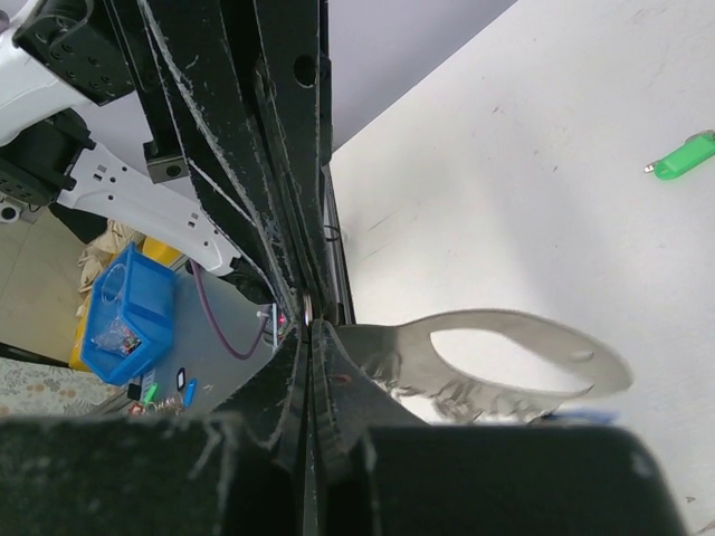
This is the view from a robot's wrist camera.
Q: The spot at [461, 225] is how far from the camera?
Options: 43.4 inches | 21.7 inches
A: 21.7 inches
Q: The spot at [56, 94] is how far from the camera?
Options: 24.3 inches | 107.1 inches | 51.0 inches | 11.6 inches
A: 11.6 inches
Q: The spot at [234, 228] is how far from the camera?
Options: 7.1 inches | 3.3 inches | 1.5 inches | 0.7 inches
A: 7.1 inches
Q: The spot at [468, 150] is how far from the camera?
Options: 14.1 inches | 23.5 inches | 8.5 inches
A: 23.5 inches
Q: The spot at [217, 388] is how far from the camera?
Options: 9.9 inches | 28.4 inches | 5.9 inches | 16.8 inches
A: 28.4 inches
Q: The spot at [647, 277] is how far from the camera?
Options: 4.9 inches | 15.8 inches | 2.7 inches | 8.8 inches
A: 15.8 inches
